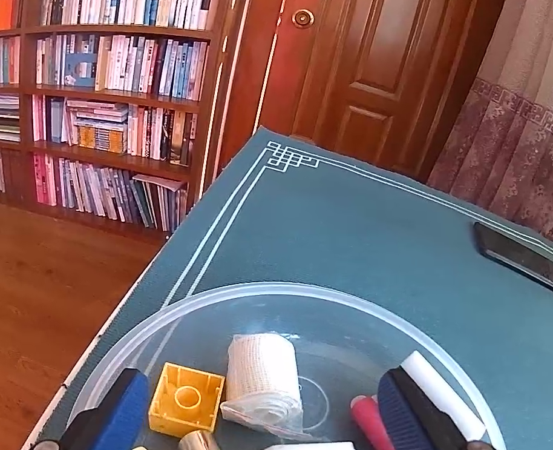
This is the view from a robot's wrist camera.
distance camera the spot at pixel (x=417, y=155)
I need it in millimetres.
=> The spot at pixel (x=417, y=155) sits about 1305 mm away.
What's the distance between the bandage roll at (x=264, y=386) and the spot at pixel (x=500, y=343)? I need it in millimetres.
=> I get 237 mm.
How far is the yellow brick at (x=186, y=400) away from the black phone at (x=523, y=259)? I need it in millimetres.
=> Roughly 443 mm in a straight line.
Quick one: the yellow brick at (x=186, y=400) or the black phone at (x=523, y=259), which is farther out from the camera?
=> Looks like the black phone.
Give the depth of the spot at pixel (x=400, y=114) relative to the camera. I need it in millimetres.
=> Depth: 1248 mm.
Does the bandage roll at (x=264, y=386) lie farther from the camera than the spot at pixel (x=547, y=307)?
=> No.
